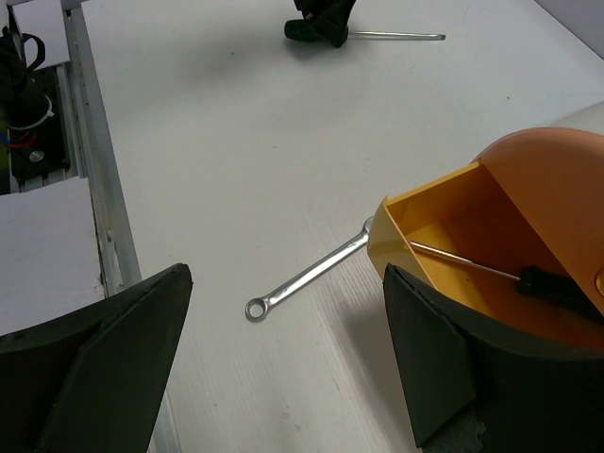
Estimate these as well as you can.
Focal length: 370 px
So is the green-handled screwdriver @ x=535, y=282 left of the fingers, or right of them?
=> Right.
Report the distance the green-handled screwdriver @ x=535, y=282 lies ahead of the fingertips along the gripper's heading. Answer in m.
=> 0.064 m.
